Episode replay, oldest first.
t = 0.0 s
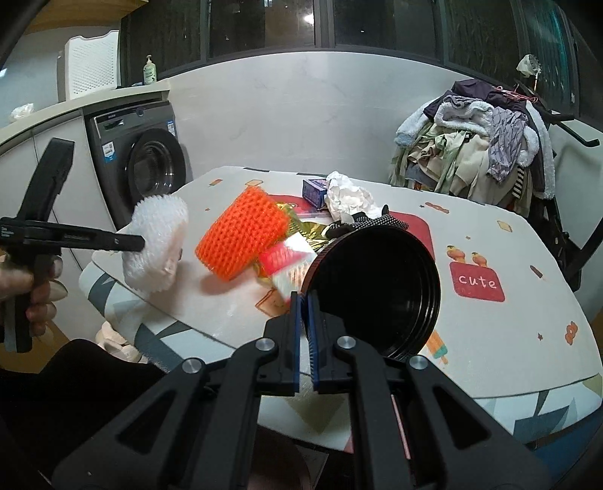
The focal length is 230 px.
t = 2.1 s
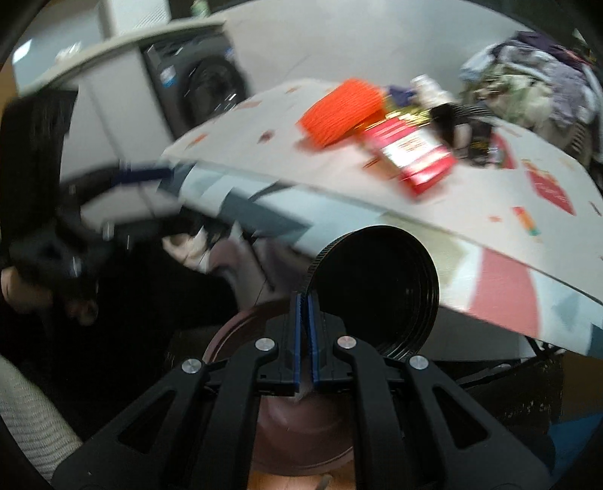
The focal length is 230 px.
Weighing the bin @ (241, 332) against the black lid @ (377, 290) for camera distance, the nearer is the black lid.
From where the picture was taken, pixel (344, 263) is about 14.5cm away.
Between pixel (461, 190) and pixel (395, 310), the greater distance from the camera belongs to pixel (461, 190).
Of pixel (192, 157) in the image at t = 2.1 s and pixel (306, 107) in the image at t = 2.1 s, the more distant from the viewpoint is pixel (306, 107) in the image at t = 2.1 s.
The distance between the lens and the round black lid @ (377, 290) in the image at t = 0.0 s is 15.0cm.
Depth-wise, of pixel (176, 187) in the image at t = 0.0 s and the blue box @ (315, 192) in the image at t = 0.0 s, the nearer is the blue box @ (315, 192) in the image at t = 0.0 s.
